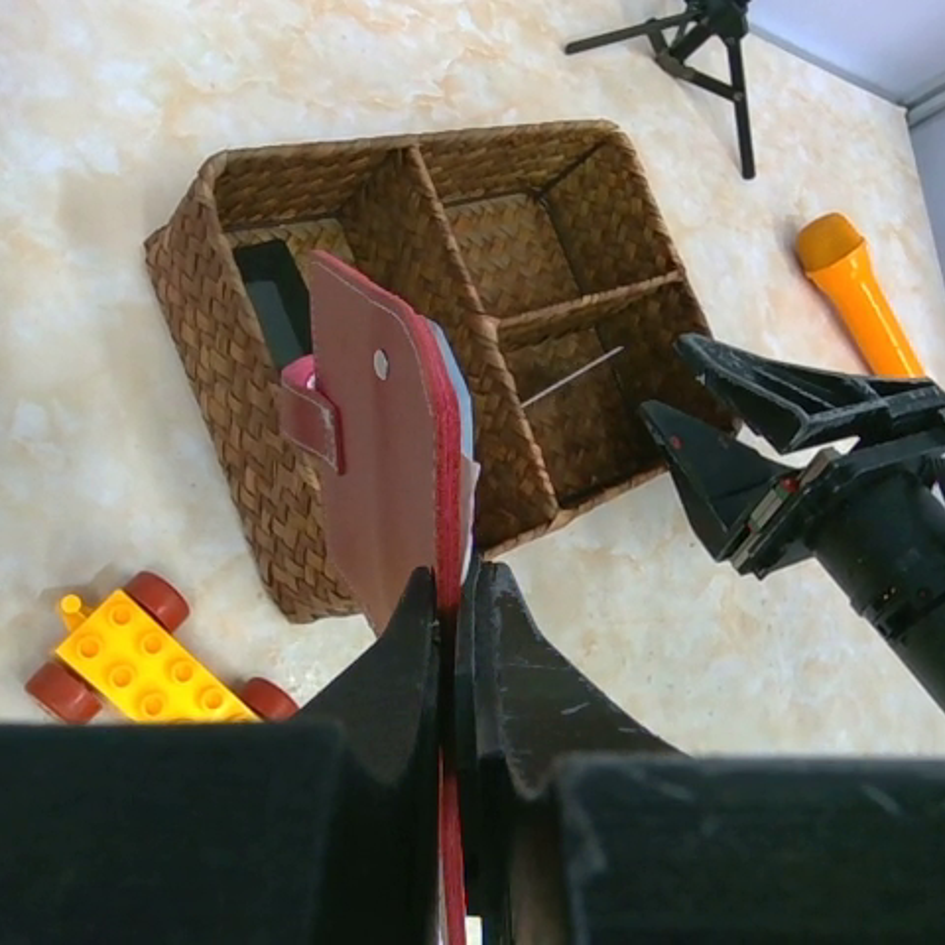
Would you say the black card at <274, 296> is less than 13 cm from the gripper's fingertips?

No

